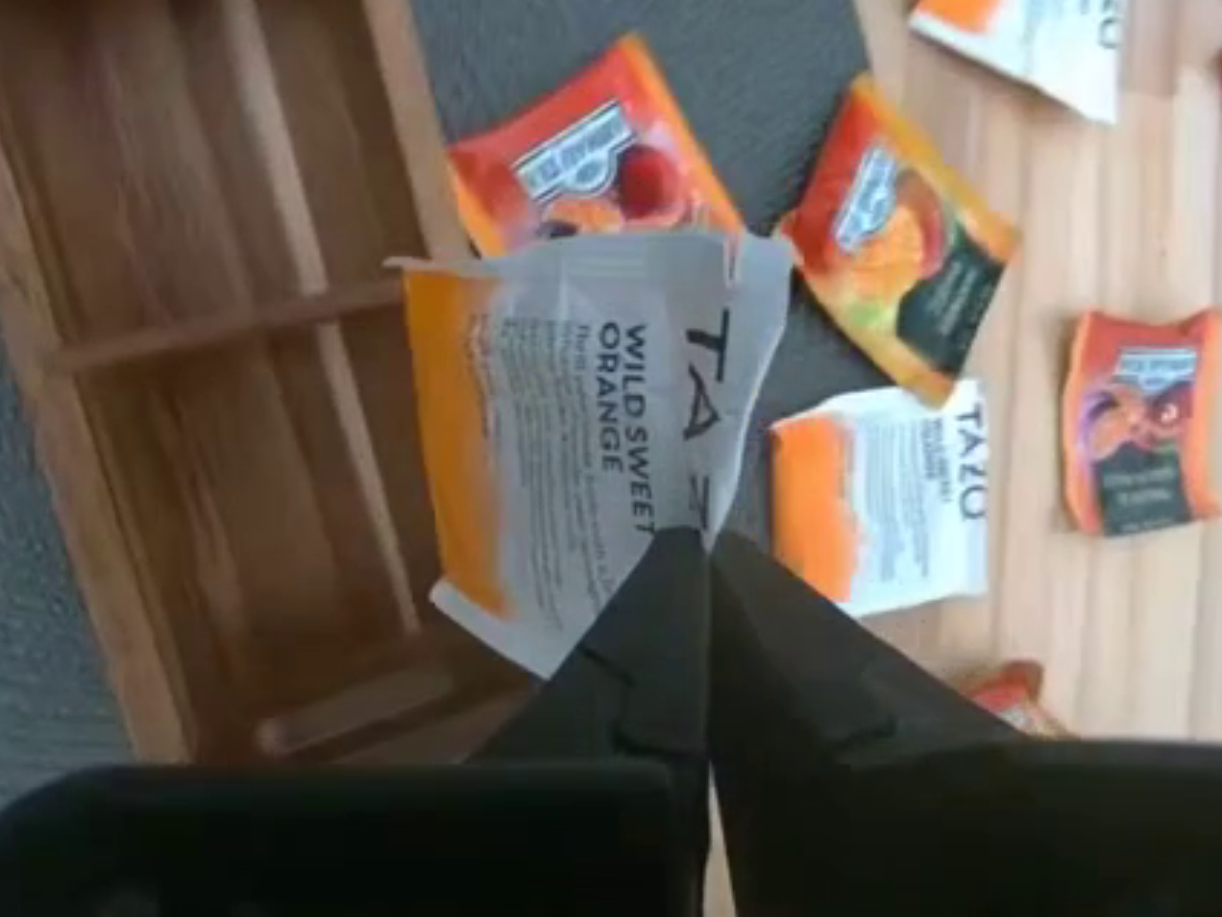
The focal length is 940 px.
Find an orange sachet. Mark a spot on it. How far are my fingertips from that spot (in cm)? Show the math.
Where the fingertips would meet: pixel (701, 570), depth: about 10.9 cm
Orange sachet: pixel (1142, 390), depth: about 30.8 cm
Forward = object depth - fingertip depth = 30.8 - 10.9 = 19.9 cm
Right of the fingertips: about 16.6 cm
Down from the fingertips: about -2.5 cm
Distance = sqrt(forward^2 + right^2 + down^2) = sqrt(19.9^2 + 16.6^2 + (-2.5)^2) = 26.0 cm
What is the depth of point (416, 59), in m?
0.172
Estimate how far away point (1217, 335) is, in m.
0.315
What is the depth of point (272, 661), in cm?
20.5
